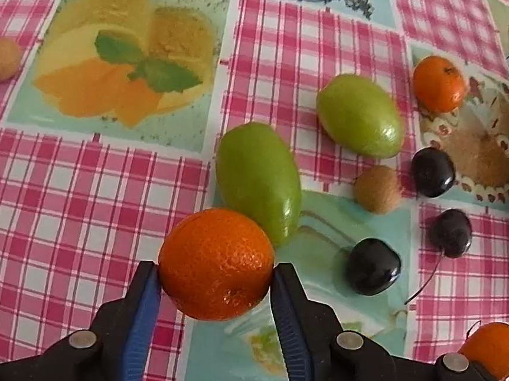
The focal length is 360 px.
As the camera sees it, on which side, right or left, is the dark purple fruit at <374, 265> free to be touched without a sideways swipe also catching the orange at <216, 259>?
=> Right
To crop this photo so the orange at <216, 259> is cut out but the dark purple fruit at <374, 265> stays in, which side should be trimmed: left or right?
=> Left
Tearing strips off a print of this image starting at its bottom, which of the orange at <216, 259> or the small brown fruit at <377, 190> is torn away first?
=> The orange
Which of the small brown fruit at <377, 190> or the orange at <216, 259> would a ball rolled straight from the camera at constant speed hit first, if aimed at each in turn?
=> The orange
